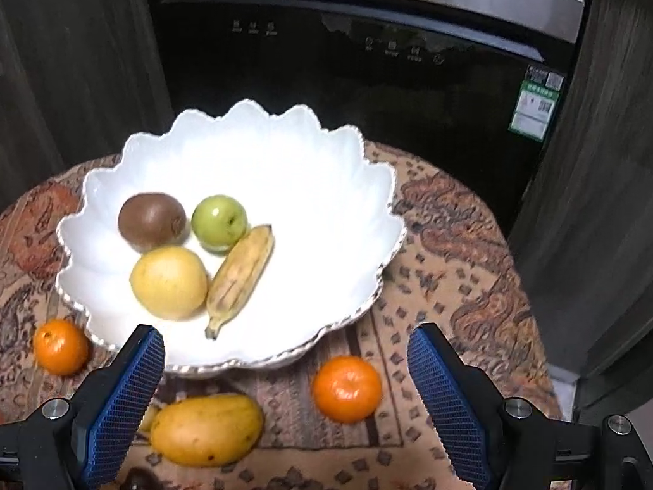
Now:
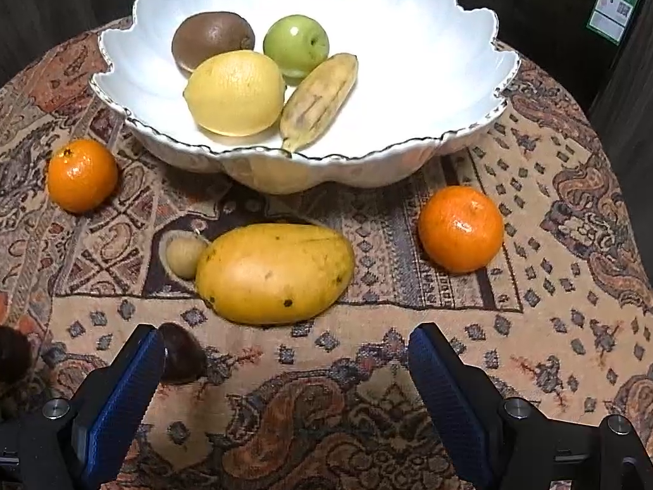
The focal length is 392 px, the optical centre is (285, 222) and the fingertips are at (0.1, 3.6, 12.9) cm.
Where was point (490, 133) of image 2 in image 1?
[394, 281]
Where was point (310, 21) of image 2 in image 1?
[229, 200]
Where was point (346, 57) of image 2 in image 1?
[259, 233]
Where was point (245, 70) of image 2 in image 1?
[171, 273]
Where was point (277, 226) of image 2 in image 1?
[202, 400]
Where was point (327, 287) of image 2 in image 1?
[239, 444]
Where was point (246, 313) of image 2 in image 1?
[184, 462]
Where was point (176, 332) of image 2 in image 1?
[142, 472]
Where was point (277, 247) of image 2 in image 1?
[200, 420]
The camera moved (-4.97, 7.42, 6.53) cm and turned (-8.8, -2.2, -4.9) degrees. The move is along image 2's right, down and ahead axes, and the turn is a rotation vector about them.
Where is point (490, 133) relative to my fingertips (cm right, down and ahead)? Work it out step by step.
Match in image 1: (394, 281)
Lens distortion: too large to triangulate
Depth by eye ≈ 25.8 cm
Right of the camera ≈ 15.3 cm
Down from the camera ≈ -6.7 cm
Offset = (right, down, depth) - fingertips = (15.3, -6.7, 25.8) - (0.1, 3.6, 12.9) = (15.2, -10.3, 12.9) cm
Is that point where the fingertips would close? no
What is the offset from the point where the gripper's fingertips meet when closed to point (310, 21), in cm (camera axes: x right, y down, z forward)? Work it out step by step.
Match in image 1: (229, 200)
Lens distortion: too large to triangulate
Depth by eye ≈ 25.6 cm
Right of the camera ≈ 1.9 cm
Down from the camera ≈ -14.6 cm
Offset = (right, down, depth) - fingertips = (1.9, -14.6, 25.6) - (0.1, 3.6, 12.9) = (1.8, -18.2, 12.7) cm
Is that point where the fingertips would close? no
